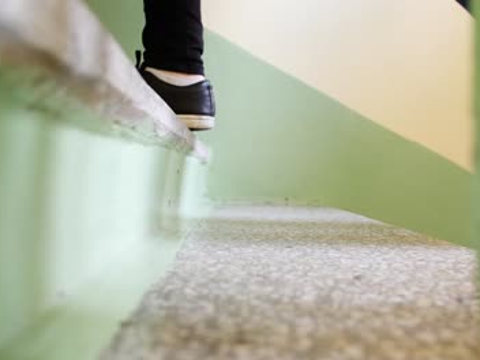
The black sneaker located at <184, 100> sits 138.6 cm from the camera.
